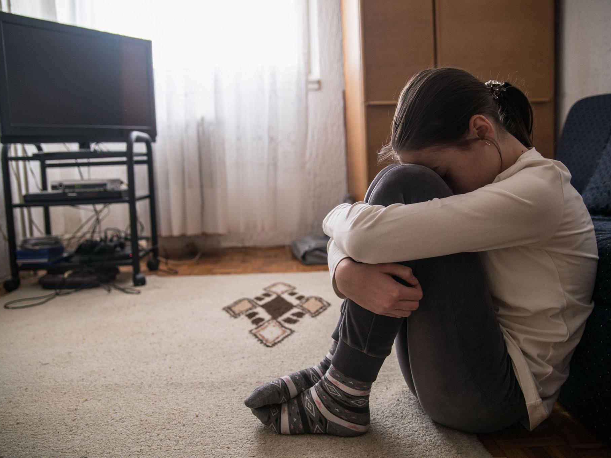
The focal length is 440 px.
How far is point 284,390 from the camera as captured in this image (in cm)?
85

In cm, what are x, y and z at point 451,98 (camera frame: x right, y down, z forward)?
(23, -21, 71)

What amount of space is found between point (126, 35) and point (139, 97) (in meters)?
0.33

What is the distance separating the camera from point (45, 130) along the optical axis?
1931 mm

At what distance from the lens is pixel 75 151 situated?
2106 mm

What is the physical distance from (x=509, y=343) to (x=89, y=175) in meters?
2.56

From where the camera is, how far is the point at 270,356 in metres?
1.21

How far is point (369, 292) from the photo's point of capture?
27.4 inches

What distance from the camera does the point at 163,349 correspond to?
1285 millimetres

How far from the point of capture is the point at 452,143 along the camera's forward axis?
73cm

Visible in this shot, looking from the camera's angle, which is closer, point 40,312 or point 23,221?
point 40,312

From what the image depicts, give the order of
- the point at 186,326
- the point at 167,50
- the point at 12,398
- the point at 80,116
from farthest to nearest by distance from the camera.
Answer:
the point at 167,50
the point at 80,116
the point at 186,326
the point at 12,398

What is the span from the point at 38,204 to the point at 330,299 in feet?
4.40

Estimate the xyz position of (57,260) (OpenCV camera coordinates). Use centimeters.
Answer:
(-115, 15, 205)

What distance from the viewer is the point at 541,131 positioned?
204cm

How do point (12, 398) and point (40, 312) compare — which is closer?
point (12, 398)

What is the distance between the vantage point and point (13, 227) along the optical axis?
1987mm

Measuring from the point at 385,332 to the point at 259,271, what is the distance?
1.57 m

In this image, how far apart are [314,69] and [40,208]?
6.04ft

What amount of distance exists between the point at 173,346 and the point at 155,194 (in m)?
1.54

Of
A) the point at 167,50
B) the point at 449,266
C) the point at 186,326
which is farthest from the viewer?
the point at 167,50

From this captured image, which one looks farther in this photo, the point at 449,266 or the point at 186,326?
the point at 186,326

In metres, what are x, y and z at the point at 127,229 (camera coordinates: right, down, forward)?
(-1.07, 0.00, 2.67)
